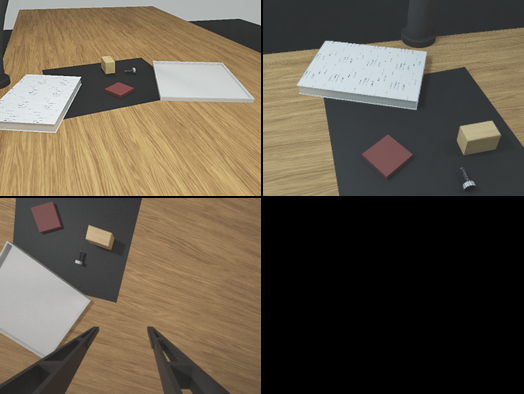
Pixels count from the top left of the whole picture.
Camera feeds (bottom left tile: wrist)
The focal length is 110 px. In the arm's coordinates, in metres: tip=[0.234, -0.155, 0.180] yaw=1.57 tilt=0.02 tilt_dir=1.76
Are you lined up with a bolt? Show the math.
Bolt: at (79, 259)
Going straight down, the gripper lands at: (128, 293)
Error right in the image ≈ -0.136 m
Error up in the image ≈ 0.102 m
Image right, in the arm's axes = (cos(yaw), sin(yaw)) = (cos(1.57), sin(1.57)) = (0.001, 1.000)
Image up, in the arm's axes = (-sin(yaw), cos(yaw)) = (-1.000, 0.001)
Move = error right × image right + error up × image up = -0.136 × (0.001, 1.000) + 0.102 × (-1.000, 0.001) = (-0.102, -0.136) m
Goal = tip + move = (0.234, -0.155) + (-0.102, -0.136) = (0.132, -0.291) m
Length of the move = √((-0.102)² + (-0.136)²) = 0.170 m
Lined up (within 0.02 m)? 0.170 ≥ 0.02, so no
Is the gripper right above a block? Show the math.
Block: at (100, 237)
Going straight down, the gripper lands at: (128, 293)
Error right in the image ≈ -0.067 m
Error up in the image ≈ 0.148 m
Image right, in the arm's axes = (cos(yaw), sin(yaw)) = (cos(1.57), sin(1.57)) = (0.001, 1.000)
Image up, in the arm's axes = (-sin(yaw), cos(yaw)) = (-1.000, 0.001)
Move = error right × image right + error up × image up = -0.067 × (0.001, 1.000) + 0.148 × (-1.000, 0.001) = (-0.148, -0.067) m
Goal = tip + move = (0.234, -0.155) + (-0.148, -0.067) = (0.086, -0.222) m
Length of the move = √((-0.148)² + (-0.067)²) = 0.162 m
Lined up (within 0.02 m)? 0.162 ≥ 0.02, so no
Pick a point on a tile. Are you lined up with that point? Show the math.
Tile: at (46, 217)
Going straight down, the gripper lands at: (128, 293)
Error right in the image ≈ -0.216 m
Error up in the image ≈ 0.211 m
Image right, in the arm's axes = (cos(yaw), sin(yaw)) = (cos(1.57), sin(1.57)) = (0.001, 1.000)
Image up, in the arm's axes = (-sin(yaw), cos(yaw)) = (-1.000, 0.001)
Move = error right × image right + error up × image up = -0.216 × (0.001, 1.000) + 0.211 × (-1.000, 0.001) = (-0.211, -0.216) m
Goal = tip + move = (0.234, -0.155) + (-0.211, -0.216) = (0.023, -0.371) m
Length of the move = √((-0.211)² + (-0.216)²) = 0.302 m
Lined up (within 0.02 m)? 0.302 ≥ 0.02, so no
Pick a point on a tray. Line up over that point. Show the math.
Tray: at (35, 302)
Going straight down, the gripper lands at: (128, 293)
Error right in the image ≈ -0.288 m
Error up in the image ≈ -0.025 m
Image right, in the arm's axes = (cos(yaw), sin(yaw)) = (cos(1.57), sin(1.57)) = (0.001, 1.000)
Image up, in the arm's axes = (-sin(yaw), cos(yaw)) = (-1.000, 0.001)
Move = error right × image right + error up × image up = -0.288 × (0.001, 1.000) + (-0.025) × (-1.000, 0.001) = (0.025, -0.288) m
Goal = tip + move = (0.234, -0.155) + (0.025, -0.288) = (0.259, -0.443) m
Length of the move = √(0.025² + (-0.288)²) = 0.289 m
Lined up already (within 0.02 m)? 0.289 ≥ 0.02, so no
